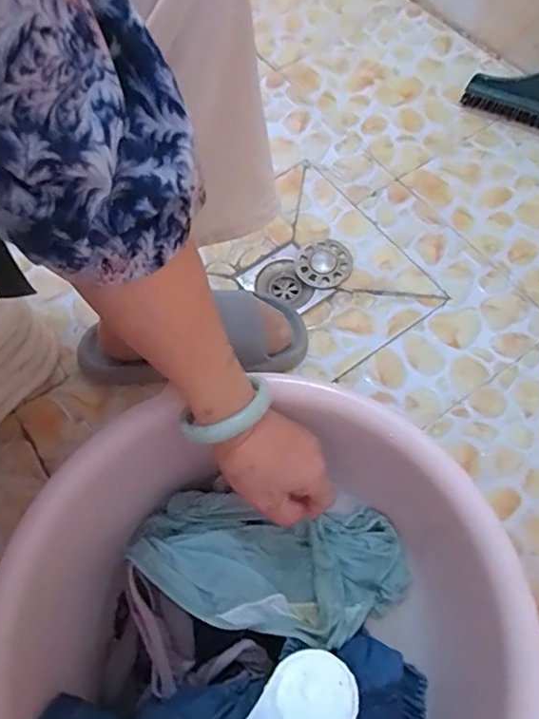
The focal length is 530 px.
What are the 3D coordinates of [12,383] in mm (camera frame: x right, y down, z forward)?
(-293, 27, 610)

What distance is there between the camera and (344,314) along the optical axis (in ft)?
2.238

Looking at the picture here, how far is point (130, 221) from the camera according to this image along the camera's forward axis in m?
0.284

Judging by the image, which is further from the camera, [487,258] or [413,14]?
[413,14]

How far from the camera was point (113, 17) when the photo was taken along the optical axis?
0.255 m

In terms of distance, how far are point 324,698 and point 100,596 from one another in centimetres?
25.1

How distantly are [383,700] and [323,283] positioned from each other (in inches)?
18.21

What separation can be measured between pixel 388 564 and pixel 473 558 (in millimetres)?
94

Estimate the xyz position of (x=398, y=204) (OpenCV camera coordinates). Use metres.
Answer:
(0.181, -0.217, 0.741)

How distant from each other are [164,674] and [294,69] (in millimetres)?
849

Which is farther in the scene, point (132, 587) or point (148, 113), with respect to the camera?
point (132, 587)

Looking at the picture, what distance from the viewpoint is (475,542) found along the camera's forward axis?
418mm

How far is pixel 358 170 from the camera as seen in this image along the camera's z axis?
0.771 meters

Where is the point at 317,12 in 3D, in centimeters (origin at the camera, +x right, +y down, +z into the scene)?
(8.4, -60.2, 91.3)

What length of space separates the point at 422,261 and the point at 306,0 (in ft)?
1.854

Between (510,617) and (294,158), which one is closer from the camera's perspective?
(510,617)

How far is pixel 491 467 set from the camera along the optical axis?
580 mm

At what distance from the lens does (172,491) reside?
0.533m

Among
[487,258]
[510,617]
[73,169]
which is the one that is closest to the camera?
[73,169]

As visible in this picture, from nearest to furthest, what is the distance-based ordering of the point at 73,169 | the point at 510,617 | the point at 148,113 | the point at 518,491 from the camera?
the point at 73,169
the point at 148,113
the point at 510,617
the point at 518,491

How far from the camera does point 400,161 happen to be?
0.778 m

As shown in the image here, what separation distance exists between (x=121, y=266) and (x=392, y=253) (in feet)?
1.577

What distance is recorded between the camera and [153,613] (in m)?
0.451
